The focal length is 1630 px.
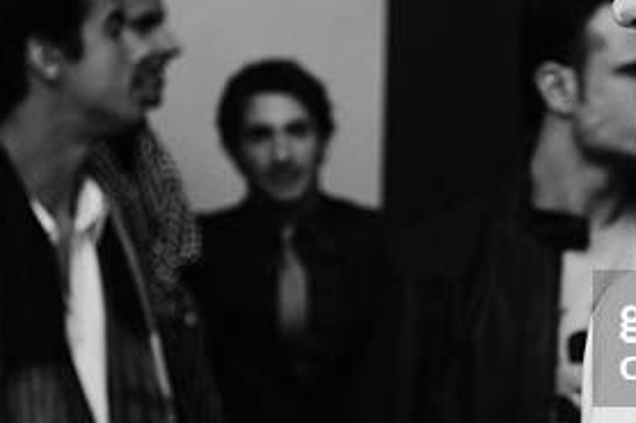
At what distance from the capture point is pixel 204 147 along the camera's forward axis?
366 cm

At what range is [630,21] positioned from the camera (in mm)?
1422

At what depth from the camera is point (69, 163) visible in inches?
114

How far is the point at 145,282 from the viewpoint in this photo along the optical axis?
2953 mm

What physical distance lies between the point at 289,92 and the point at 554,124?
723 mm

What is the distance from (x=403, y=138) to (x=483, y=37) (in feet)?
0.97

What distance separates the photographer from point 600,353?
5.28 feet

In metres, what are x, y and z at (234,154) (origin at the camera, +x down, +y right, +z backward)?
(-0.12, -0.18, -3.57)

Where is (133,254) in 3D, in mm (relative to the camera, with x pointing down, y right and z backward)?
(77, -325, -2936)

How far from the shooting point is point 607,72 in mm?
2997

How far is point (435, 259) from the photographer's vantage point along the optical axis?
297 cm

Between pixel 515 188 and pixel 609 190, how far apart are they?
18 cm

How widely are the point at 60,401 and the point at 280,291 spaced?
82 centimetres

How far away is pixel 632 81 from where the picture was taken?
299cm

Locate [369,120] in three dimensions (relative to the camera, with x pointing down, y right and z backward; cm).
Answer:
(-21, 12, -376)

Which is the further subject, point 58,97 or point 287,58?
point 287,58

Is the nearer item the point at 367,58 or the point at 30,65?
the point at 30,65

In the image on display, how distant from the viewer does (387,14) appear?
3.77m

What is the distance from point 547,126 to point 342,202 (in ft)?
2.14

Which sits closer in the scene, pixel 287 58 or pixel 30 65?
pixel 30 65

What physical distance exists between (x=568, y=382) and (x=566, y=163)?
0.45 meters
